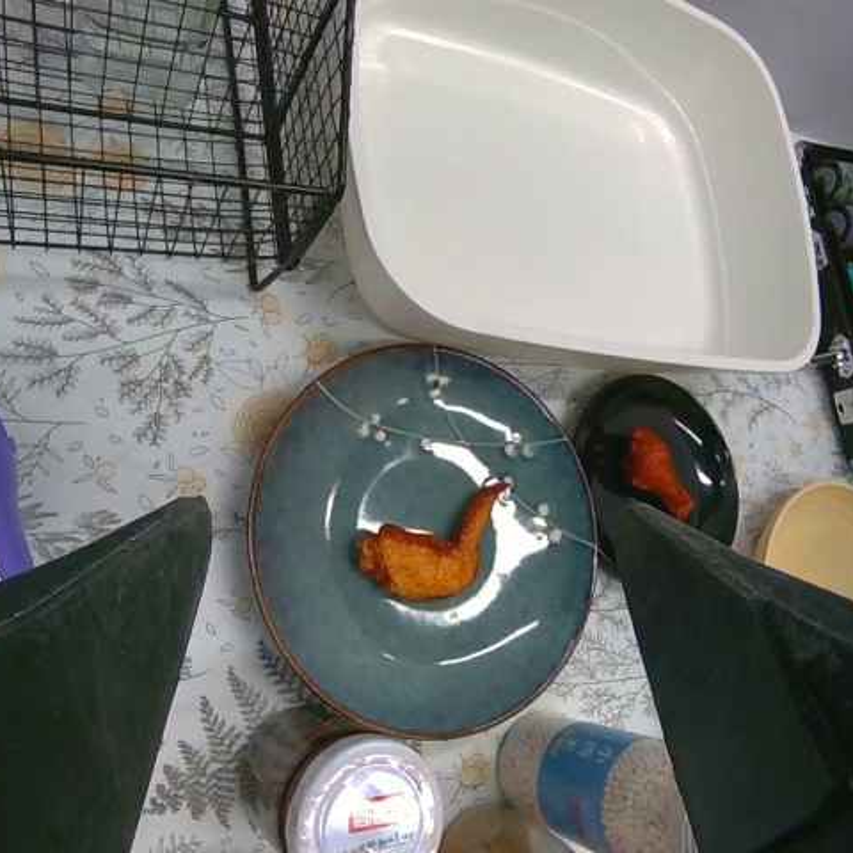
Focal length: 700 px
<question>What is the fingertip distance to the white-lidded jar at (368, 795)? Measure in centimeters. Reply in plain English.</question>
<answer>Something like 16.5cm.</answer>
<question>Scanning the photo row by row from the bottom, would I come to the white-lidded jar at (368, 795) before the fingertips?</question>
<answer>Yes.</answer>
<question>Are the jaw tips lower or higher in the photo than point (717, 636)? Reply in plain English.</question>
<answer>The jaw tips are higher in the photo.</answer>
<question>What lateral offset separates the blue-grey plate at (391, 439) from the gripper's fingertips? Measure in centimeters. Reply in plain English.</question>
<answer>About 1.5cm left.</answer>
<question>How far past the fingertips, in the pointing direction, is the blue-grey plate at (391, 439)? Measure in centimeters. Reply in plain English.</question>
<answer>Around 16.8cm forward.</answer>
